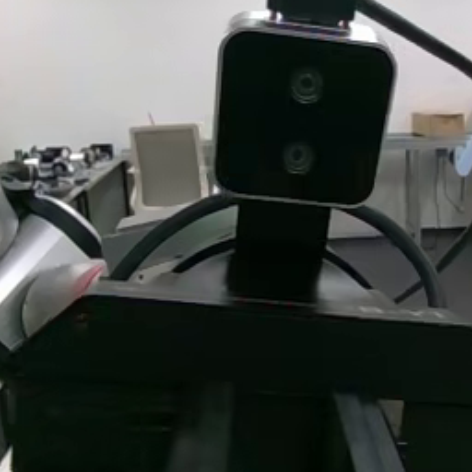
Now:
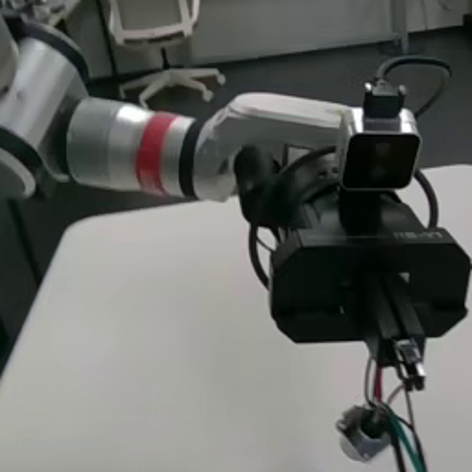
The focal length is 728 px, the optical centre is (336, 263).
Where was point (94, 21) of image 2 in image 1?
[118, 194]
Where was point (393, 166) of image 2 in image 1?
moved
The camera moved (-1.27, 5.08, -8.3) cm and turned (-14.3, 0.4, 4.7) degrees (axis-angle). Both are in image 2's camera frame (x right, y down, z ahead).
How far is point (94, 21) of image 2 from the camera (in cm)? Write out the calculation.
Same point in image 1: (118, 194)
Lens distortion: small
Corrected for the turn = (118, 194) rotated by (14.3, -0.4, -4.7) degrees = (87, 22)
Shift in x = 87 - 94 = -7 px, too small to triangulate
Estimated depth ≈ 435.5 cm
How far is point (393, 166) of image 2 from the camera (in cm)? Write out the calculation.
Same point in image 1: it moved, so can't triangulate
Estimated depth ≈ 40.6 cm
